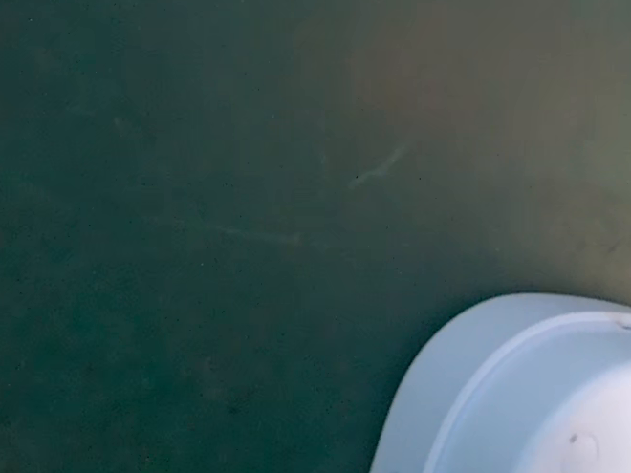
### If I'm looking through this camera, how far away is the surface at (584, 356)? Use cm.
9.4

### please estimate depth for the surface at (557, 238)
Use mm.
122

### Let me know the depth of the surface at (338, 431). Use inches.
4.6

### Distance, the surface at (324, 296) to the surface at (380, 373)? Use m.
0.018

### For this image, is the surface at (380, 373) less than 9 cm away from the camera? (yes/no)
No.

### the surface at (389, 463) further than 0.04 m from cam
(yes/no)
Yes.

